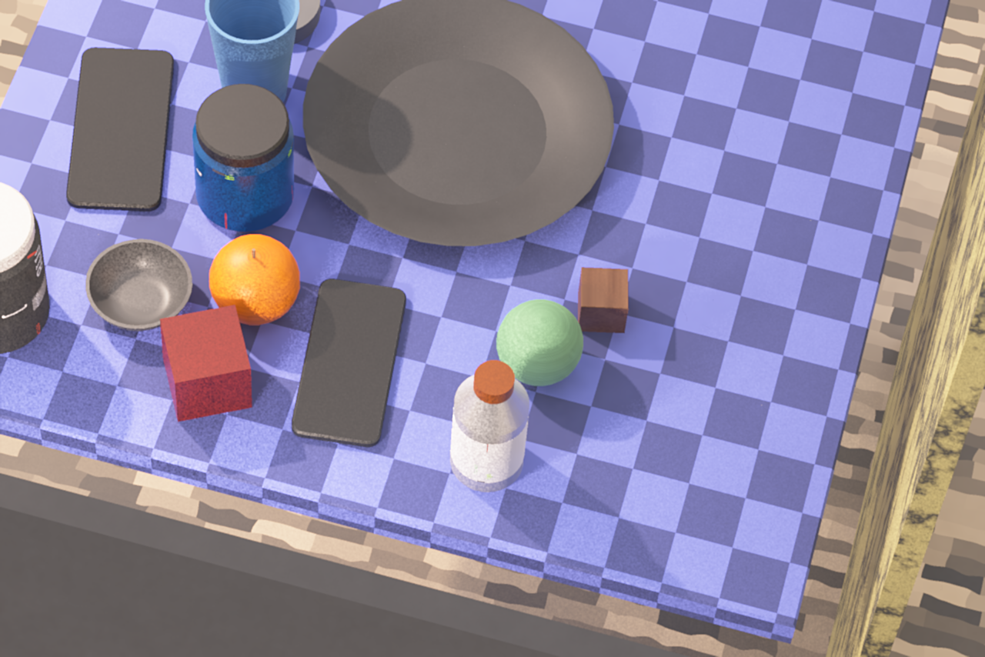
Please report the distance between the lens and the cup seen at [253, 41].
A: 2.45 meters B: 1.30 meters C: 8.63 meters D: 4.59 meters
A
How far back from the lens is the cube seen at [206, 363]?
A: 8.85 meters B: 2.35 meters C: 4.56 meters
B
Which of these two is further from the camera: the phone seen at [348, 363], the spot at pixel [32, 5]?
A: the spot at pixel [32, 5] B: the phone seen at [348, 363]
A
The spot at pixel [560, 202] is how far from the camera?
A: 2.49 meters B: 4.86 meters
A
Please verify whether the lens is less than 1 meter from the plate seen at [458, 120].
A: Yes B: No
B
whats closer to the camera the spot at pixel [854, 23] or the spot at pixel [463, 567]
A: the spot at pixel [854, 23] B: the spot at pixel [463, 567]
A
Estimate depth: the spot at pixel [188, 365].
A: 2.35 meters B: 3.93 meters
A
